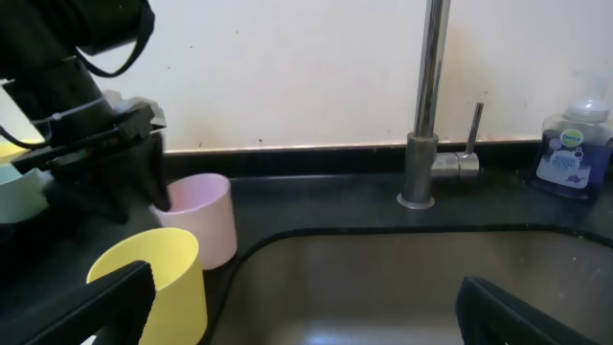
**Question:** Along the viewing direction, how far away is point [541, 56] in mm?
**Answer:** ~431 millimeters.

**Question:** Along the viewing direction, how far away is point [289, 263] in mm?
**Answer:** ~380 millimeters.

**Question:** Along the viewing direction, how far away is point [171, 197] in mm?
**Answer:** ~315 millimeters.

